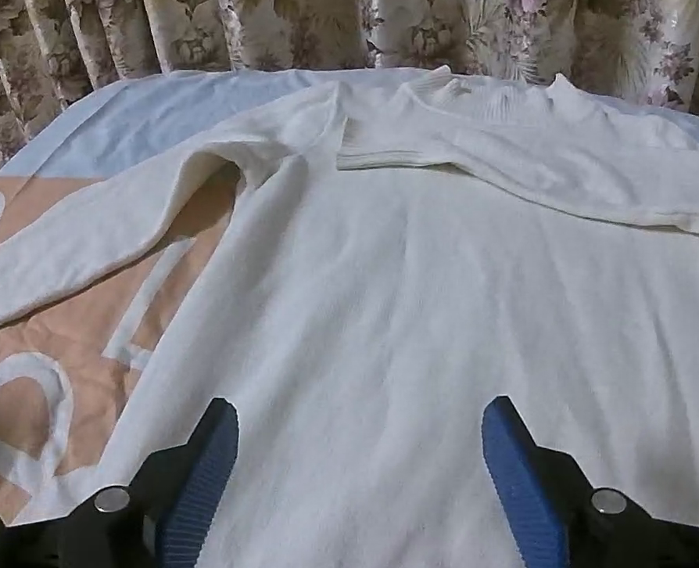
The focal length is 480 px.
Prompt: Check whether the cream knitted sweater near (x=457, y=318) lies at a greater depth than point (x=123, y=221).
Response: No.

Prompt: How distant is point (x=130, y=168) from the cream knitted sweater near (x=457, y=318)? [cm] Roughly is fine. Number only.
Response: 31

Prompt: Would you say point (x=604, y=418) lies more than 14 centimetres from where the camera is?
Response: Yes.

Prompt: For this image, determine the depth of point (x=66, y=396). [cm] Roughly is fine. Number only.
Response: 23

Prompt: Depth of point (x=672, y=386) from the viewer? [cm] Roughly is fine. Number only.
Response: 20

